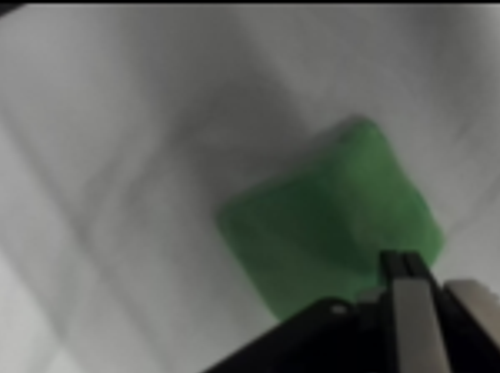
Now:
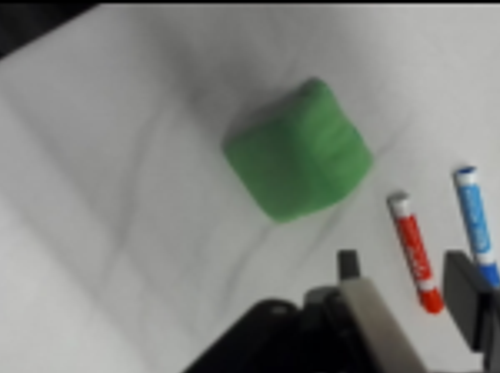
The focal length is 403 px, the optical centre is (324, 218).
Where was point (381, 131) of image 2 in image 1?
[458, 199]
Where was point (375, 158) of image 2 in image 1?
[446, 237]
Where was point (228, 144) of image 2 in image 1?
[226, 211]
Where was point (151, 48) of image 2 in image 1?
[120, 67]
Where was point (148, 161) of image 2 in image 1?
[106, 231]
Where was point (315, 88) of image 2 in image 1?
[359, 130]
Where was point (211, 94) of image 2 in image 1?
[205, 137]
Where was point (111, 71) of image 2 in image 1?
[60, 99]
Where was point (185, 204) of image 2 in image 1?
[156, 296]
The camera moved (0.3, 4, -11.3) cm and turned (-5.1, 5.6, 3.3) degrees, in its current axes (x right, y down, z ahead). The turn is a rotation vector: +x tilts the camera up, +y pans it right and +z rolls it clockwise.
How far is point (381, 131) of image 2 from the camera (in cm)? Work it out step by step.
Match in image 1: (458, 199)
Lens distortion: small
Corrected for the turn = (458, 199) rotated by (5.1, -5.6, -3.3) degrees = (414, 157)
Shift in x = 414 − 381 = 33 px
Pixels from centre = 414 − 324 = 90 px
Depth = (focal length × move right − pixels from centre × move ahead) / shift = (403 × 0.3 − 90 × (-11.3)) / 33 = (120.9 − (-1017)) / 33 = 1137.9 / 33 = 34.5 cm
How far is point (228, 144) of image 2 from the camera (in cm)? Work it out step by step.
Match in image 1: (226, 211)
Lens distortion: small
Corrected for the turn = (226, 211) rotated by (5.1, -5.6, -3.3) degrees = (181, 181)
Shift in x = 181 − 228 = -47 px
Pixels from centre = 181 − 324 = -143 px
Depth = (focal length × move right − pixels from centre × move ahead) / shift = (403 × 0.3 − (-143) × (-11.3)) / (-47) = (120.9 − 1615.9) / (-47) = -1495 / (-47) = 31.8 cm
